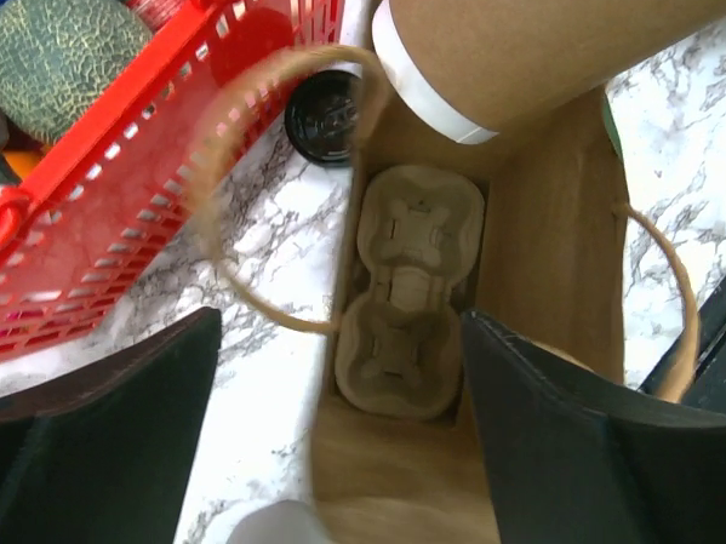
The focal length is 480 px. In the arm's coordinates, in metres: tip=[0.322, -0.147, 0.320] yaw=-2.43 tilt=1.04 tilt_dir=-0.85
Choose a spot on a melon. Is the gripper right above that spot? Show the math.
Melon: at (61, 41)
Spot straight below the gripper: (357, 331)
Gap right in the picture ≈ -0.193 m
Gap up in the picture ≈ 0.187 m
Picture right, in the arm's axes = (cos(yaw), sin(yaw)) = (cos(-2.43), sin(-2.43)) = (-0.757, -0.653)
Picture up, in the arm's axes = (-sin(yaw), cos(yaw)) = (0.653, -0.757)
Move = gap right * picture right + gap up * picture up = -0.193 * (-0.757, -0.653) + 0.187 * (0.653, -0.757) = (0.268, -0.016) m
New position = tip + move = (0.322, -0.147) + (0.268, -0.016) = (0.590, -0.163) m
Length of the move = sqrt(0.268^2 + (-0.016)^2) = 0.268 m
Lined up (within 0.02 m)? 0.268 >= 0.02, so no
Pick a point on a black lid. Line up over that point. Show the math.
Black lid: at (320, 119)
Spot straight below the gripper: (357, 331)
Gap right in the picture ≈ -0.035 m
Gap up in the picture ≈ 0.199 m
Picture right, in the arm's axes = (cos(yaw), sin(yaw)) = (cos(-2.43), sin(-2.43)) = (-0.757, -0.653)
Picture up, in the arm's axes = (-sin(yaw), cos(yaw)) = (0.653, -0.757)
Move = gap right * picture right + gap up * picture up = -0.035 * (-0.757, -0.653) + 0.199 * (0.653, -0.757) = (0.156, -0.128) m
New position = tip + move = (0.322, -0.147) + (0.156, -0.128) = (0.478, -0.275) m
Length of the move = sqrt(0.156^2 + (-0.128)^2) = 0.202 m
Lined up to begin with (within 0.02 m)? 0.202 >= 0.02, so no
